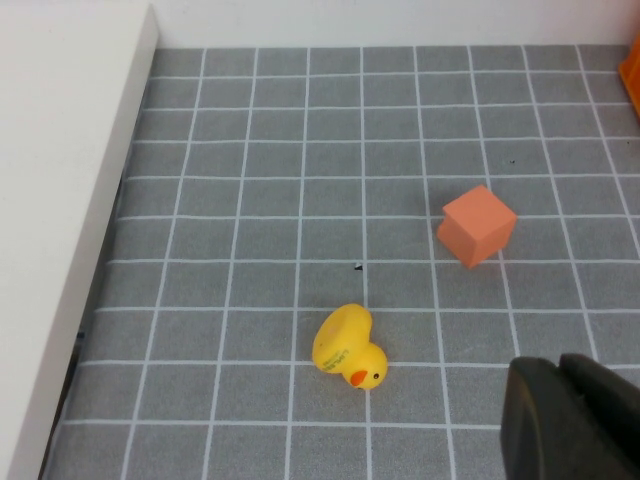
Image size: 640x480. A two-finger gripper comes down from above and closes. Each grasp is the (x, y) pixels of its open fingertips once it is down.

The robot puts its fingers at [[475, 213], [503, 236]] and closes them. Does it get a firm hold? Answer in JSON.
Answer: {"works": false, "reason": "too_narrow"}

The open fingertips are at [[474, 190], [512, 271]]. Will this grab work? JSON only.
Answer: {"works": true}

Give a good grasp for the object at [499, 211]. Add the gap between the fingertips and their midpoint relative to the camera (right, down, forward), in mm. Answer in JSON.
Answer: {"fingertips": [[444, 203], [503, 270]], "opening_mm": 71, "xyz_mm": [115, -10, 445]}

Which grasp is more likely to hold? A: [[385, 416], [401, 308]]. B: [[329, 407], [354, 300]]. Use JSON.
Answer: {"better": "B", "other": "slips"}

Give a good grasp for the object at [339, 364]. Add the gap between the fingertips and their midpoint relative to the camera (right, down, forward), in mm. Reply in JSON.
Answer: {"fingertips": [[296, 354], [400, 352]], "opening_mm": 68, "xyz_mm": [21, 68, 394]}

